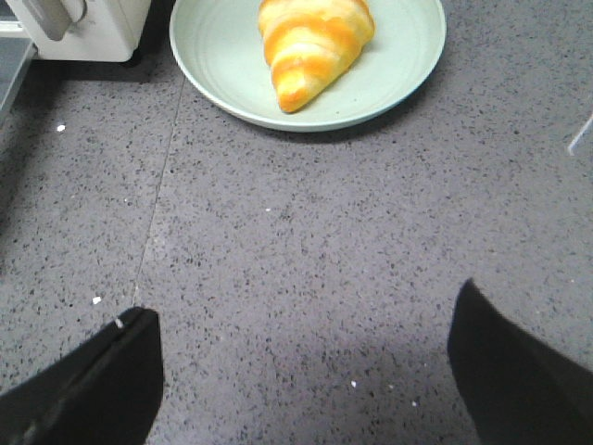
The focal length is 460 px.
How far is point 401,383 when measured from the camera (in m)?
0.241

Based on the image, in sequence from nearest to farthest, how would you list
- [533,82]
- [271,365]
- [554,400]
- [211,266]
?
1. [554,400]
2. [271,365]
3. [211,266]
4. [533,82]

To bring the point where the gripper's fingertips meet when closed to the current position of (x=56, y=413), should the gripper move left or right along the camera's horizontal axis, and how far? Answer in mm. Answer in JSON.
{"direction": "left", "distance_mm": 40}

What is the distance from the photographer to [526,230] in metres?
0.279

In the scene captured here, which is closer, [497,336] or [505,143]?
[497,336]

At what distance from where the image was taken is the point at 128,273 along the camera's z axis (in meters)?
0.272

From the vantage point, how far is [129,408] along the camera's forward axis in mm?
98

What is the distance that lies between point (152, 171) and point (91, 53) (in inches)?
3.50

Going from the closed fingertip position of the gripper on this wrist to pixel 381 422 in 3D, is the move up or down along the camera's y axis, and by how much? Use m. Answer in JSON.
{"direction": "down", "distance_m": 0.074}

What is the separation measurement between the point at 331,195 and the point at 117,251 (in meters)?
0.137

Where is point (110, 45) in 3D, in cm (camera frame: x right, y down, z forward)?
(-11.9, -10.8, 30.0)

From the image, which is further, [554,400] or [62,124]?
[62,124]

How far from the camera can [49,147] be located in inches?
12.41

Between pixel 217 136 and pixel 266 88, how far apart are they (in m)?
0.052

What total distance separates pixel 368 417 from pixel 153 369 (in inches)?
6.16

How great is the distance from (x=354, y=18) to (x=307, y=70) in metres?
0.049

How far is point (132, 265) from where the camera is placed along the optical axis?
10.81 inches

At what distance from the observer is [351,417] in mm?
234

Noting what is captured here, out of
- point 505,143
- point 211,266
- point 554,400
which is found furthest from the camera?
point 505,143

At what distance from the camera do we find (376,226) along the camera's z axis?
282 mm

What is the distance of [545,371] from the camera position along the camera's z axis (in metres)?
0.079

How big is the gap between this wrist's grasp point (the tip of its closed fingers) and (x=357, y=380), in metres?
0.141

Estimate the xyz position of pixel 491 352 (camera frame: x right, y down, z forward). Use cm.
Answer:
(4.0, 2.9, 9.4)

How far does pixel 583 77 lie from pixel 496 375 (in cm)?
32.2

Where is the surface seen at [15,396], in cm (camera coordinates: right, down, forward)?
(-4.6, 3.0, 7.6)

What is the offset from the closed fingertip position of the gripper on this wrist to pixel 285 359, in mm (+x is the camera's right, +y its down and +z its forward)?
(-7, 48, 131)

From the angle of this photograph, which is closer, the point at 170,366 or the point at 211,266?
the point at 170,366
